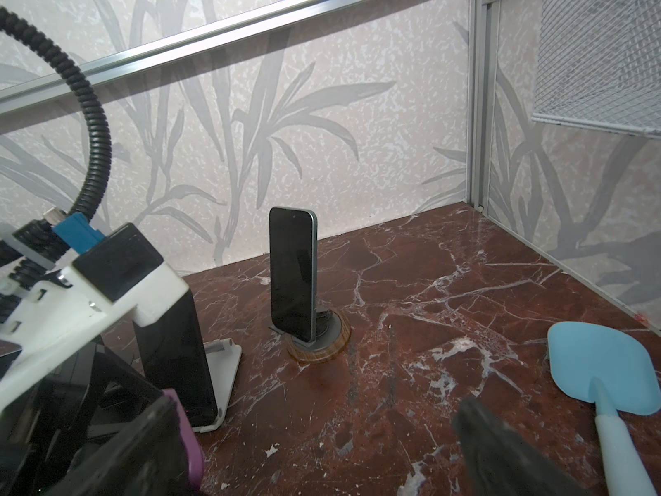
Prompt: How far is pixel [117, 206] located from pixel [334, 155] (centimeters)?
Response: 47.9 centimeters

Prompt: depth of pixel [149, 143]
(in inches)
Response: 20.9 inches

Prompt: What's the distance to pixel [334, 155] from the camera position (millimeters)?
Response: 589 millimeters

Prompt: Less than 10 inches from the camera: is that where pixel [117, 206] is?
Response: No

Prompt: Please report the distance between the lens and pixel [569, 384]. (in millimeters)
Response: 271 millimeters

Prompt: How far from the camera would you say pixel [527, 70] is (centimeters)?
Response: 46.1 centimeters

